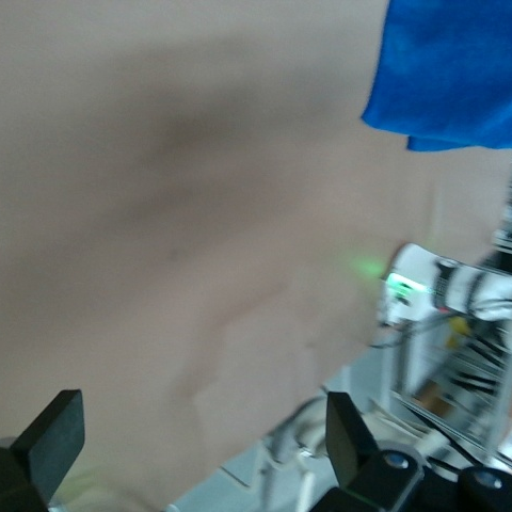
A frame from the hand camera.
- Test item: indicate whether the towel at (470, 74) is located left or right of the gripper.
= right
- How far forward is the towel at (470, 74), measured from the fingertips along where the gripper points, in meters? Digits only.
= 0.233
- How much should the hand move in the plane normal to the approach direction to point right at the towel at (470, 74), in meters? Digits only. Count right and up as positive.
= 0.231, 0.214
